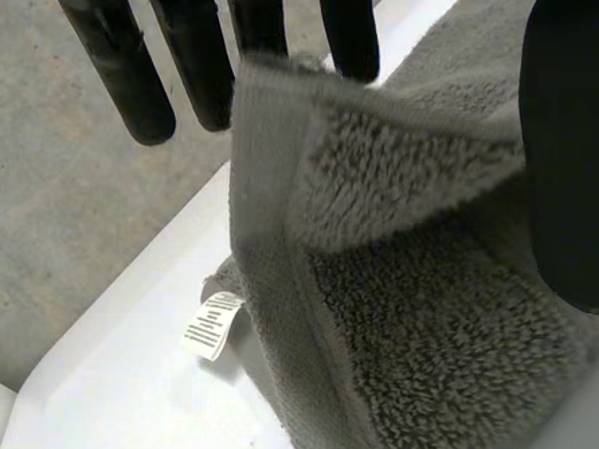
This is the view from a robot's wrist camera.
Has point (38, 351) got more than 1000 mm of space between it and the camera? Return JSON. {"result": false}
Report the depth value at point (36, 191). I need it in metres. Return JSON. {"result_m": 0.578}
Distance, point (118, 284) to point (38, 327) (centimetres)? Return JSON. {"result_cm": 10.2}
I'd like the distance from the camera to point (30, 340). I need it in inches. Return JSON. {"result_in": 23.8}
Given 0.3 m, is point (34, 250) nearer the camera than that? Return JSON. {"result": false}
